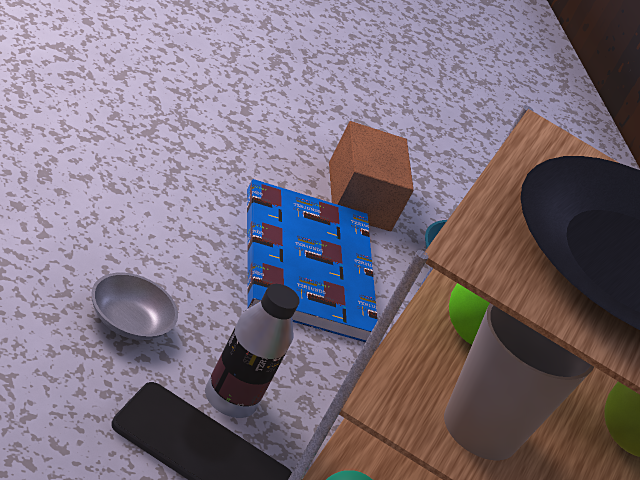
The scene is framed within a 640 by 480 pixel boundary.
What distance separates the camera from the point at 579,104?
219.3 centimetres

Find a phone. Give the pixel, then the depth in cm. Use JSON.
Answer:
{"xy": [191, 439], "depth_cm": 144.1}

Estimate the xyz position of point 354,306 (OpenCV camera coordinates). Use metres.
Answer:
(0.034, 0.065, 1.658)

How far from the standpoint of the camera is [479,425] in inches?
51.22

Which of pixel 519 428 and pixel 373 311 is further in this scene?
pixel 373 311

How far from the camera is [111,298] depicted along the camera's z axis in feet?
5.057

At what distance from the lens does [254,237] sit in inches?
66.09

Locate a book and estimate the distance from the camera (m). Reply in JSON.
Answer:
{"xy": [312, 258], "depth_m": 1.690}

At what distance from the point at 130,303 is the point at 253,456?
0.196 m

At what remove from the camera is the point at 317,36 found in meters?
2.061

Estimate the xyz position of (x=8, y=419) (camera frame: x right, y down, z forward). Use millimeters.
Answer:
(-253, 146, 1387)

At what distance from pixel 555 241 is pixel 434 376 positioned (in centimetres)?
17.1

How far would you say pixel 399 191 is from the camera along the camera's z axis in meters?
1.773

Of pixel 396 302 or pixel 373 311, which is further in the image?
pixel 373 311

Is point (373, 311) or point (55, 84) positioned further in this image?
point (55, 84)

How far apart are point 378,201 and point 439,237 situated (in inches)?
21.58

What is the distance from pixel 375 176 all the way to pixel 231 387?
372 millimetres

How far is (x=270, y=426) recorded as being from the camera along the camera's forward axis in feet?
4.934

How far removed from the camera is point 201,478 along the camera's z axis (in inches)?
55.53
